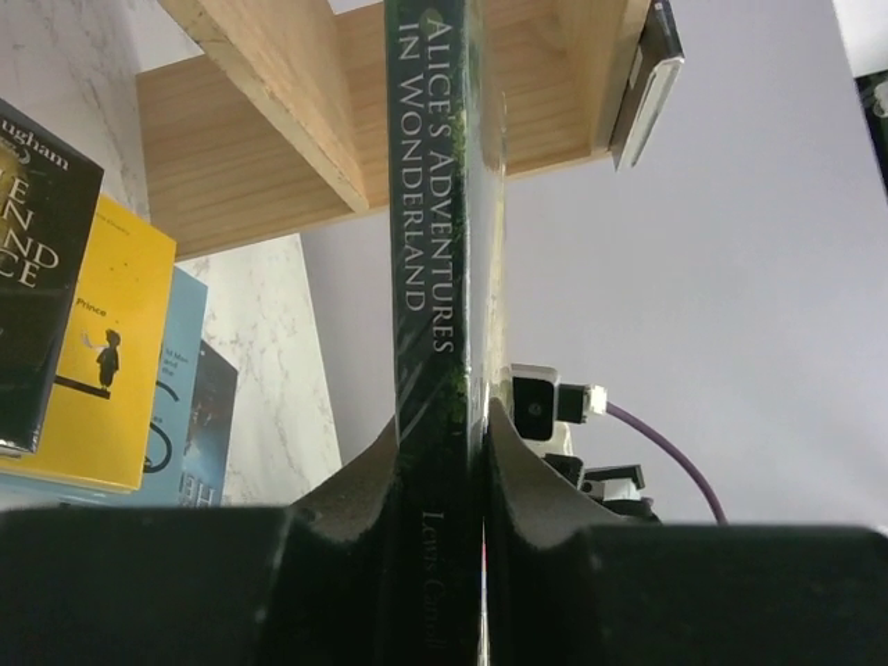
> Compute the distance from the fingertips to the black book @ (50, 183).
I estimate 35.3 cm.
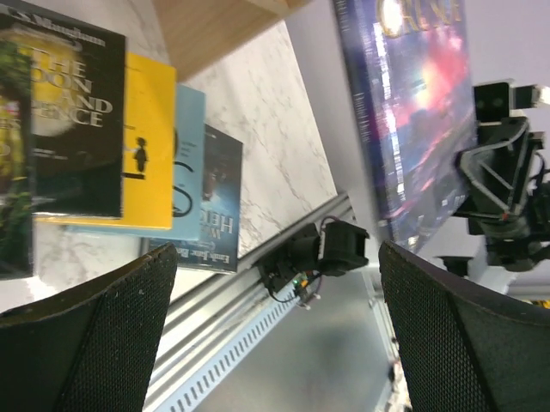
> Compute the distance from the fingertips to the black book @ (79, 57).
I estimate 34.1 cm.
